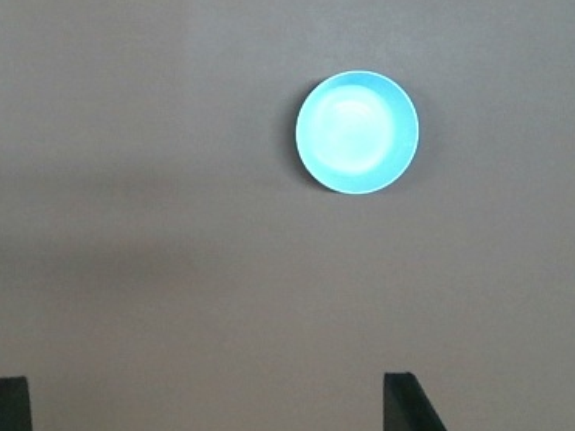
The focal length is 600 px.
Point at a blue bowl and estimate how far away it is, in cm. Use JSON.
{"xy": [358, 121], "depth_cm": 62.4}
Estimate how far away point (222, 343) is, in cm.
65.3
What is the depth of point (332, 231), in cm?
64.1
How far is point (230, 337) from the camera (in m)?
0.652
